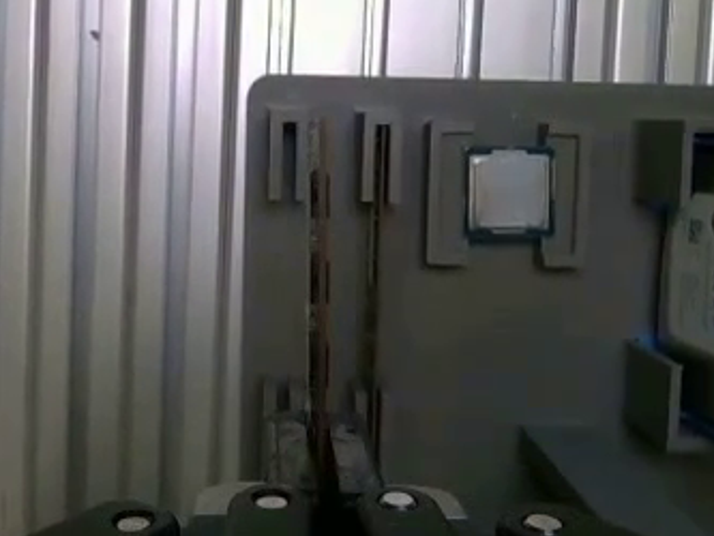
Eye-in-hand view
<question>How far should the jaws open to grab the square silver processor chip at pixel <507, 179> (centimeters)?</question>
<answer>about 3.3 cm</answer>
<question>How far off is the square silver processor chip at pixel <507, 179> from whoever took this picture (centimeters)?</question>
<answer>about 33.4 cm</answer>
